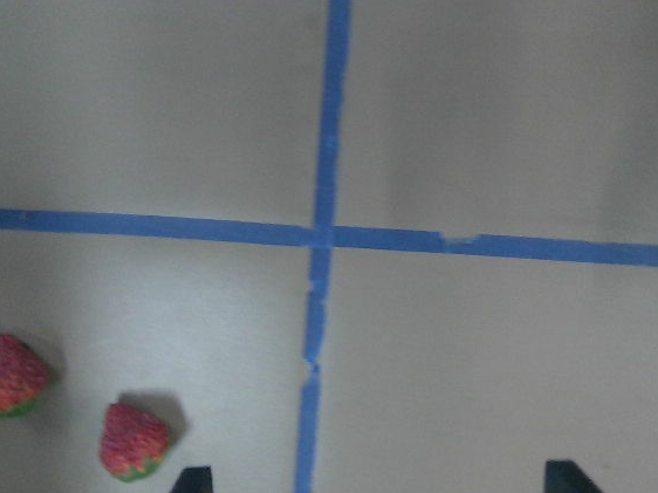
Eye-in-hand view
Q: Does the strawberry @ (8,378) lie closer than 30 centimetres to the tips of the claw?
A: yes
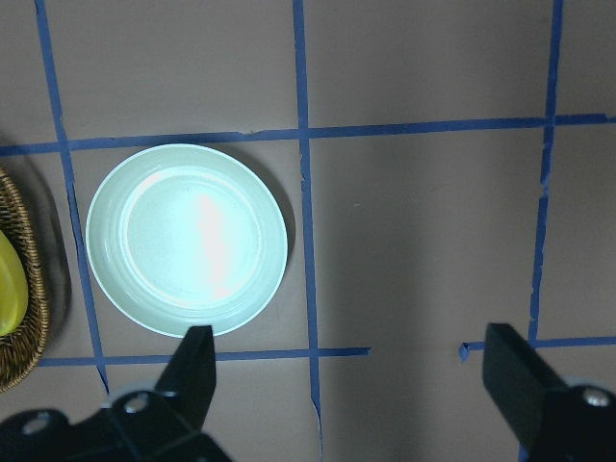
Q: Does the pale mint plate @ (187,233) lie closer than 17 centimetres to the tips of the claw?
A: no
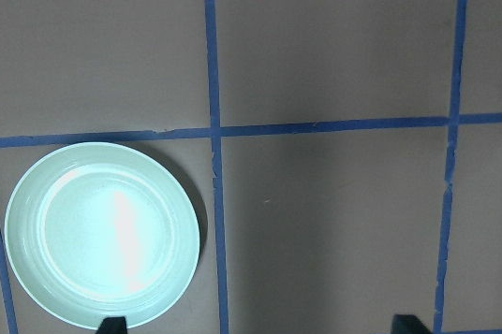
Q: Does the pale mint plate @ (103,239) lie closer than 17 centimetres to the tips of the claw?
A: no
